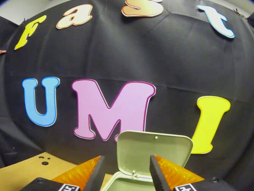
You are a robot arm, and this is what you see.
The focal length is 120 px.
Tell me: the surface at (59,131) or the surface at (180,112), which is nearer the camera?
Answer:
the surface at (180,112)
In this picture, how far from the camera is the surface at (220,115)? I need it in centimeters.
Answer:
37 cm
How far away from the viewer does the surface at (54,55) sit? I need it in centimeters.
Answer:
50 cm
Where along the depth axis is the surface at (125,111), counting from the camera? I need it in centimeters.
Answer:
46 cm
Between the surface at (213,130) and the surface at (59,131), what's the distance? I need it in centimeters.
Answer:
74 cm
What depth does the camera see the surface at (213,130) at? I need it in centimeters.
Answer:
39 cm
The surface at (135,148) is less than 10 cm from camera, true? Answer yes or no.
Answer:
no
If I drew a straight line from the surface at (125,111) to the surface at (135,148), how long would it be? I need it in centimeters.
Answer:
19 cm
